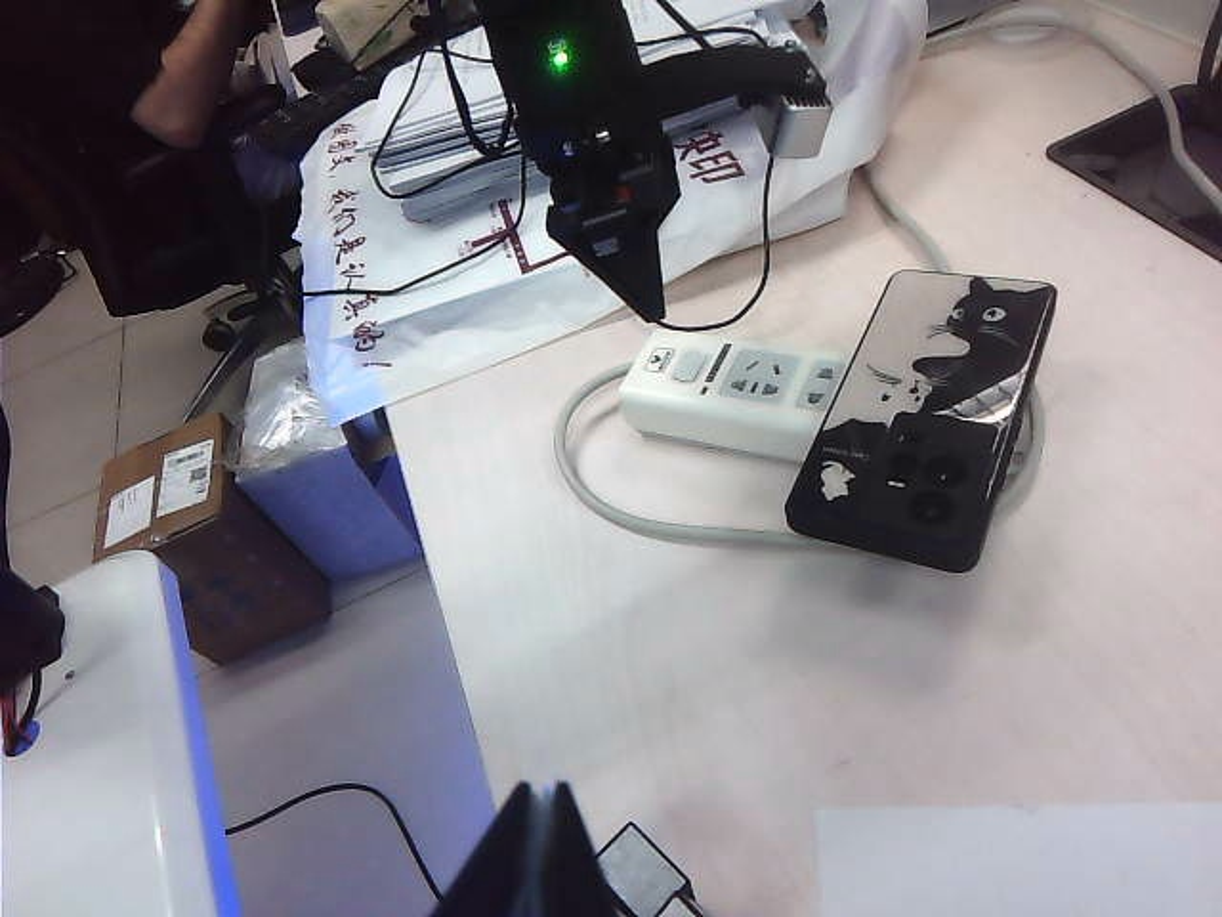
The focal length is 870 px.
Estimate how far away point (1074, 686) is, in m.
0.34
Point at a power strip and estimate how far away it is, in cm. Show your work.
Pixel: (707, 390)
Edge pixels: (719, 446), (738, 340)
Size in pixels = √((738 − 719)² + (446 − 340)²) = 108 px
Real size ≈ 5.9 cm
Distance = focal length × real size / size in pixels = 870 × 5.9 / 108 = 47.5 cm
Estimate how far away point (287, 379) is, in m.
1.50
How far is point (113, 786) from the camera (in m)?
0.44
